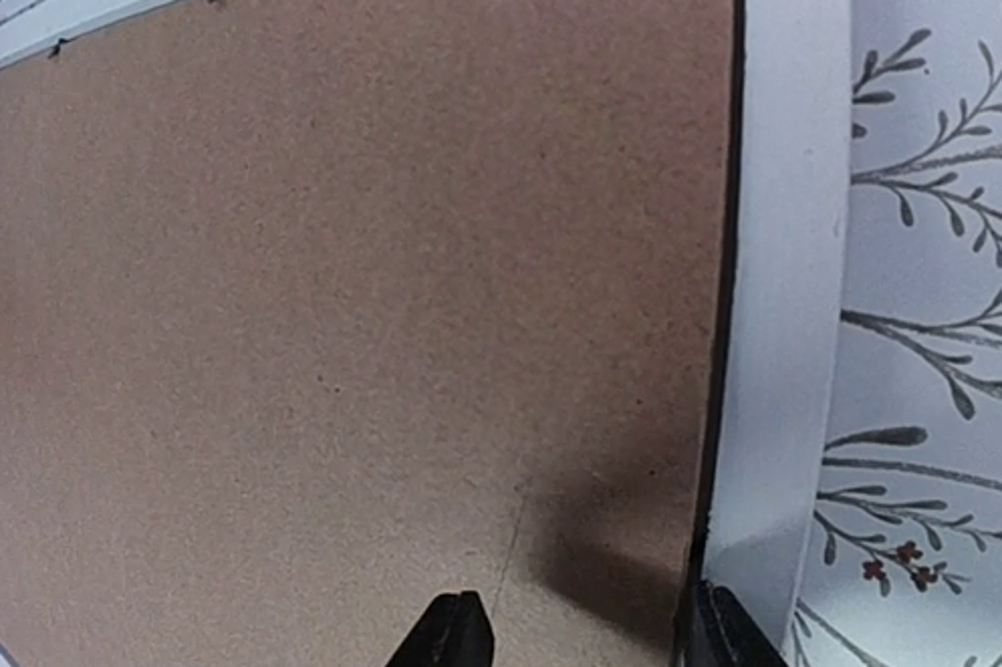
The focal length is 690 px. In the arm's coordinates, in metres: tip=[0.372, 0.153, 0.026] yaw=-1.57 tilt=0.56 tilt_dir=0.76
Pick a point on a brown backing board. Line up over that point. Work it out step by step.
Brown backing board: pixel (329, 264)
Spot straight below the gripper: (615, 581)
Error right in the picture ≈ -0.058 m
Error up in the picture ≈ 0.053 m
Picture right, in the arm's axes = (cos(yaw), sin(yaw)) = (cos(-1.57), sin(-1.57)) = (0.001, -1.000)
Picture up, in the arm's axes = (-sin(yaw), cos(yaw)) = (1.000, 0.001)
Move = error right × picture right + error up × picture up = -0.058 × (0.001, -1.000) + 0.053 × (1.000, 0.001) = (0.053, 0.058) m
New position = tip + move = (0.372, 0.153) + (0.053, 0.058) = (0.425, 0.211) m
Distance to move = √(0.053² + 0.058²) = 0.079 m
Already lined up (within 0.02 m)? 0.079 ≥ 0.02, so no
